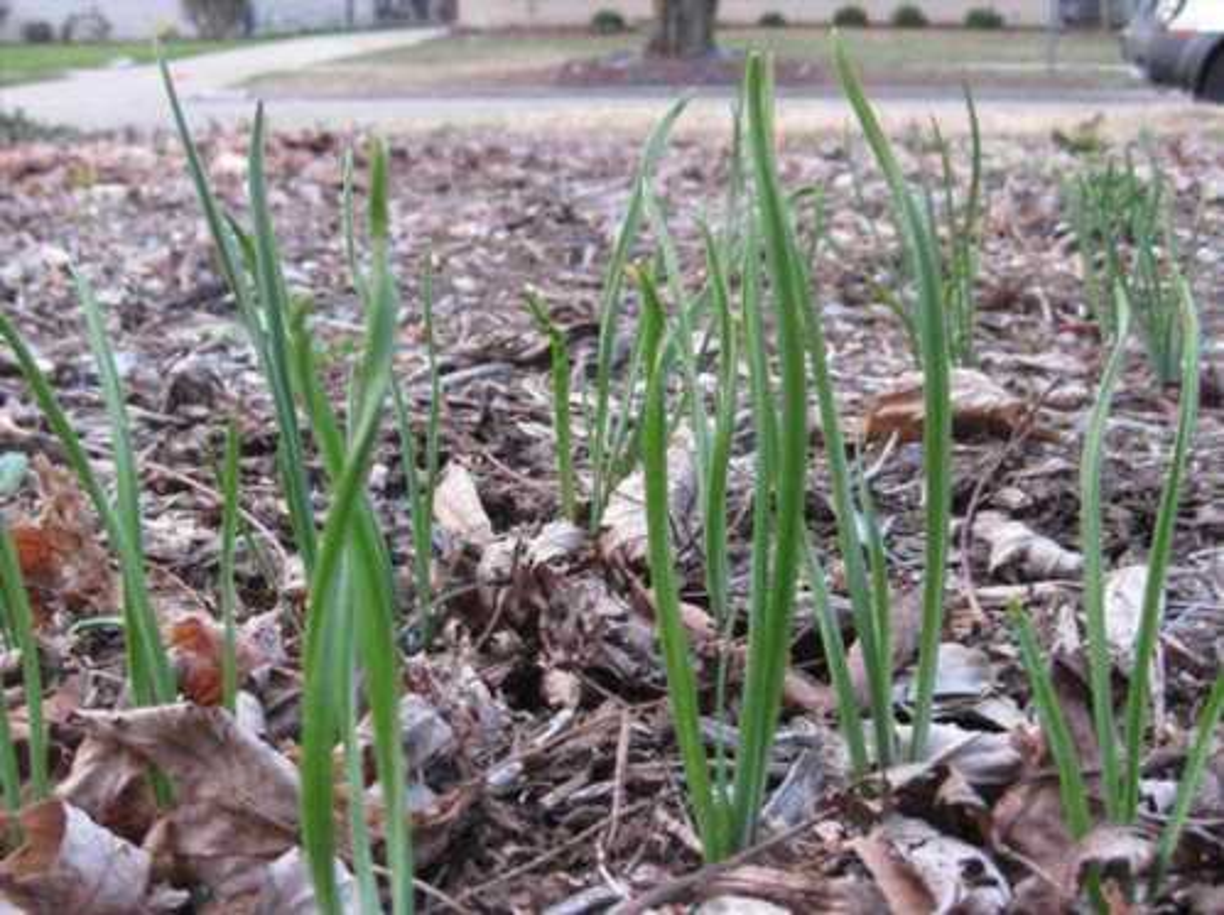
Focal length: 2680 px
1. For the log: distance between the fallen leaf located at (212, 791) and the green shoot located at (786, 467) (m)? Roughly is fine.
~0.16 metres
2. Before I do anything, I need to know how wide the fallen leaf located at (212, 791) is. (Unit: m) Roughly is fine.
~0.05 metres
3. From end to end, how long is the green shoot located at (786, 467) (m)? Roughly is fine.
~0.17 metres
